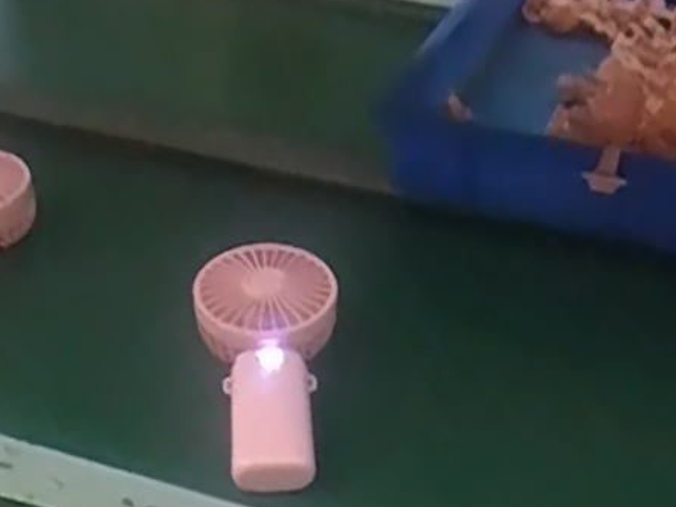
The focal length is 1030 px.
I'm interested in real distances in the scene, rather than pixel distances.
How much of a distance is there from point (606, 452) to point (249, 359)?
233 mm

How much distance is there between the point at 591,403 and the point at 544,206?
0.438ft

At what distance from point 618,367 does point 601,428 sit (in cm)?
4.2

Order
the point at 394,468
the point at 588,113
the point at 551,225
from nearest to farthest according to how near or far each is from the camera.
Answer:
the point at 394,468
the point at 551,225
the point at 588,113

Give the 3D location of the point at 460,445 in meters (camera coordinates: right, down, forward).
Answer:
(0.076, 0.119, 0.631)

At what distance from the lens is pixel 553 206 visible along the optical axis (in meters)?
0.69

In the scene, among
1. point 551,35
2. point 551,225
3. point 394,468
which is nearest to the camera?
point 394,468

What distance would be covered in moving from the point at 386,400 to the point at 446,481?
0.202 feet

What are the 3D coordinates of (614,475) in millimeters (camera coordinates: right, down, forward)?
(173, 139, 634)

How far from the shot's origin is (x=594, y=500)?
24.73 inches

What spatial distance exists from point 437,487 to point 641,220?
0.23 m

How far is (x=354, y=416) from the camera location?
630 mm

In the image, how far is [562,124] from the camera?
2.722 feet

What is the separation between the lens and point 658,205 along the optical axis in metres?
0.69

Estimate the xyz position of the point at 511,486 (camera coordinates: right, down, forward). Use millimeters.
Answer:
(107, 143, 625)

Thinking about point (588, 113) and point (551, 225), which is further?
point (588, 113)

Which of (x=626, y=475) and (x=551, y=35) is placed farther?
(x=551, y=35)

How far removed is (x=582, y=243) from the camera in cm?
68.4

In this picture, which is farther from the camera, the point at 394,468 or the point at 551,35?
the point at 551,35

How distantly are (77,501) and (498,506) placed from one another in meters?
0.25

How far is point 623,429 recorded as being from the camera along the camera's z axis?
2.120ft

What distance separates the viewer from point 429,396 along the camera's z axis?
641 millimetres

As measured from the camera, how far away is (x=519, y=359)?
0.66 meters
